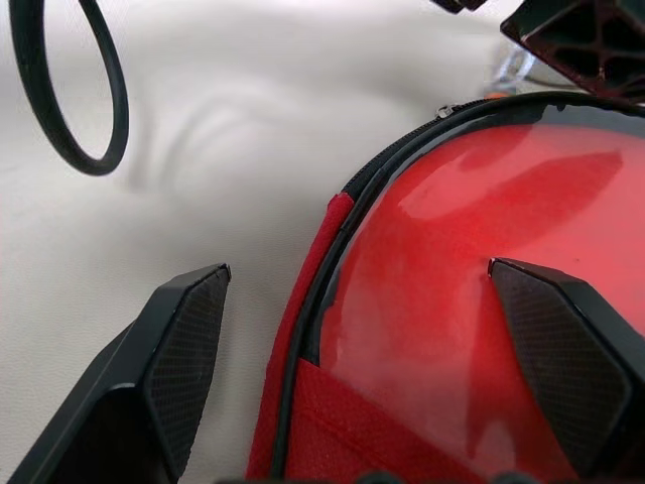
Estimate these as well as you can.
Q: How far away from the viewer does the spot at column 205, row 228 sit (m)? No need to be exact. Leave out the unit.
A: 0.13
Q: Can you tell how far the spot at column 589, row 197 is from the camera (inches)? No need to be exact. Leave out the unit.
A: 5
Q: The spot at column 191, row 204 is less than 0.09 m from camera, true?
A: no
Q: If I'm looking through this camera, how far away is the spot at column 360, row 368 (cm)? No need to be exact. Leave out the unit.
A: 9
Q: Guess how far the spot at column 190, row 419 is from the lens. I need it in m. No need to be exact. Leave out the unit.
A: 0.07
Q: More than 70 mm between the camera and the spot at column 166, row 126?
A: yes
